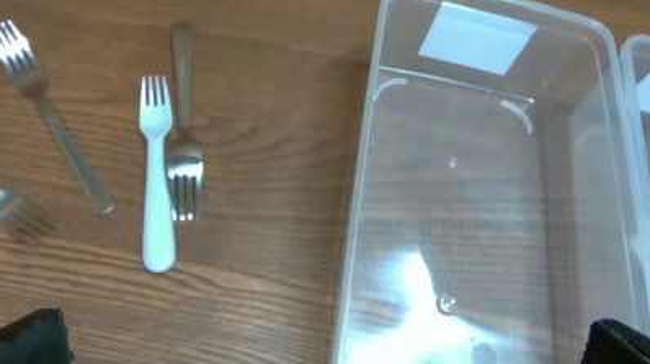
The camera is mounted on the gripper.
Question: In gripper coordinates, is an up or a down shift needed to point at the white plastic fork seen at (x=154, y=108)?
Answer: Shift down.

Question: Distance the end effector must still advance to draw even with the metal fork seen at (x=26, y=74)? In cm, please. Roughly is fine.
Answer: Roughly 33 centimetres ahead of the tips.

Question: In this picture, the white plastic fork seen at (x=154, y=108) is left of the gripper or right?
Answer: From what I can see, left.

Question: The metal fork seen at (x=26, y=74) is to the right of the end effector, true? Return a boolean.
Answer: False

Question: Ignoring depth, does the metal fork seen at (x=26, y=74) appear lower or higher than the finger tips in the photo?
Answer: The metal fork seen at (x=26, y=74) is higher in the photo.

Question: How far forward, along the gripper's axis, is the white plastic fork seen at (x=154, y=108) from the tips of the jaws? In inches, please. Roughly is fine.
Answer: Something like 13 inches.

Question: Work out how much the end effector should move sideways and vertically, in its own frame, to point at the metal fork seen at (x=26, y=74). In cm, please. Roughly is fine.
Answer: The gripper should go 24 centimetres left and 6 centimetres down.

